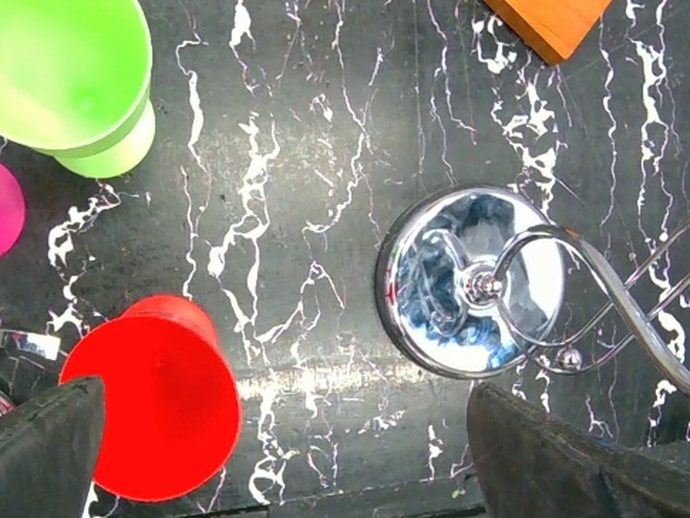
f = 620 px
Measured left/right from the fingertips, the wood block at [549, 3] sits 18.5 cm to the right.
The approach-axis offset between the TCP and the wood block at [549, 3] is 37.0 cm.
